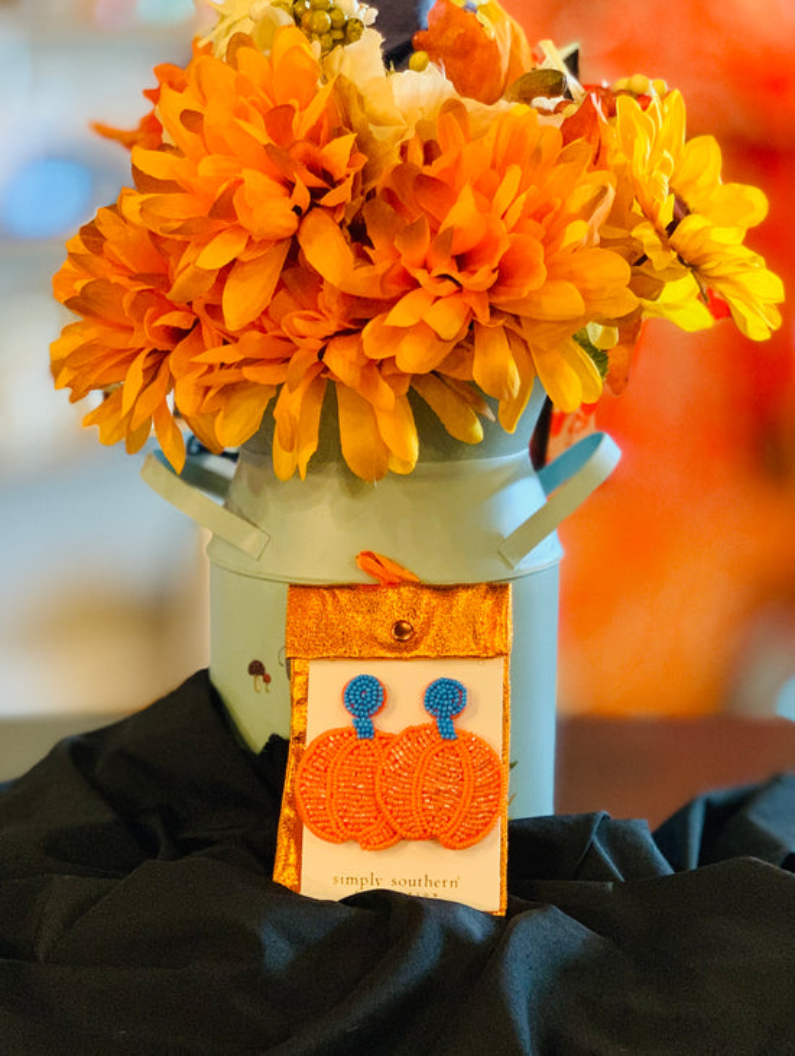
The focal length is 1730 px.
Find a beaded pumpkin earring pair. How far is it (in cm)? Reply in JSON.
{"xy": [401, 774], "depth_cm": 70.5}
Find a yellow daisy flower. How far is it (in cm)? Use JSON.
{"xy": [687, 222], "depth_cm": 68.9}
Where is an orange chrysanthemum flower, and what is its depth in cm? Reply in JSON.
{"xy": [489, 262], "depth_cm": 64.9}
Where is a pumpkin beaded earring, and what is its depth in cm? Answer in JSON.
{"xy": [347, 774], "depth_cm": 70.8}
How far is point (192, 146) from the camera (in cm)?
65.8
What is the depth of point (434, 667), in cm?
71.5
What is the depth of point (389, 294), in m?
0.66
